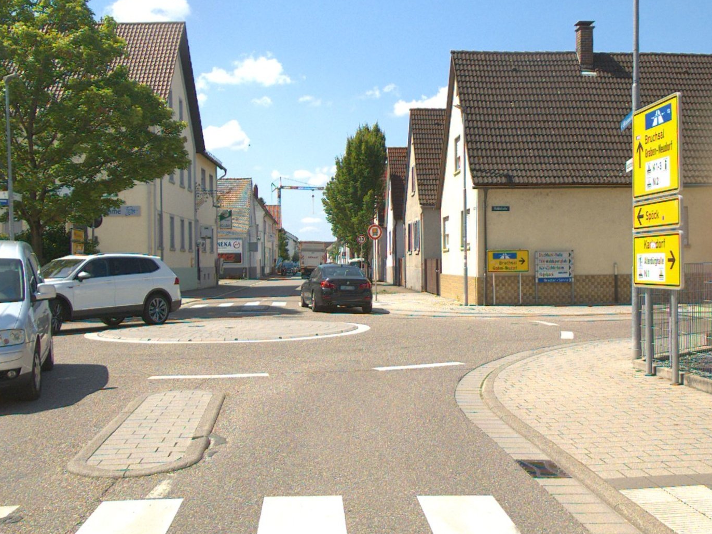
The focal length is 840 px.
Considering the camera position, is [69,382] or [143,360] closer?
[69,382]

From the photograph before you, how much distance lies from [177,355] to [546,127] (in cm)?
1927

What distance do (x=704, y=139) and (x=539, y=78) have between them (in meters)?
6.22

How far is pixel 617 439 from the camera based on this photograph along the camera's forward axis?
7.03 meters

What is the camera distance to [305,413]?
8368mm

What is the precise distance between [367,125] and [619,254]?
101 ft

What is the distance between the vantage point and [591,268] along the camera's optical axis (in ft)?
91.0

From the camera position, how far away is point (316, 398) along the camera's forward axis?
9.29 meters

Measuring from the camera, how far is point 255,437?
7254 mm

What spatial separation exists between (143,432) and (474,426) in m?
2.97

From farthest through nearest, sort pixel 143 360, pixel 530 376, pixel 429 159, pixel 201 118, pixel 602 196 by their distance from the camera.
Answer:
pixel 201 118 → pixel 429 159 → pixel 602 196 → pixel 143 360 → pixel 530 376

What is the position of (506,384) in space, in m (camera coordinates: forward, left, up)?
(10.19, -1.84, -1.37)

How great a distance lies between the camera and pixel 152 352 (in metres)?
14.2

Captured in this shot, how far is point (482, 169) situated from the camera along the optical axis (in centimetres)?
2769

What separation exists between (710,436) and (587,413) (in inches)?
52.1

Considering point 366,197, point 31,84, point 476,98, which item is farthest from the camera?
point 366,197

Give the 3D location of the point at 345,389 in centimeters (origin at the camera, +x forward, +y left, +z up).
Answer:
(1006, 12, -140)

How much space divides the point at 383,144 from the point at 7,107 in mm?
30828

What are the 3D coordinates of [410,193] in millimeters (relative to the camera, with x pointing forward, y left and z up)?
(46631, -3052, 3917)

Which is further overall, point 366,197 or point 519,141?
point 366,197

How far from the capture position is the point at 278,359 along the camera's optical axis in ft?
42.1

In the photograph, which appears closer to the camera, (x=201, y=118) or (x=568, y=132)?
(x=568, y=132)

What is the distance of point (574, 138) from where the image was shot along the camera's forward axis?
28.9 meters
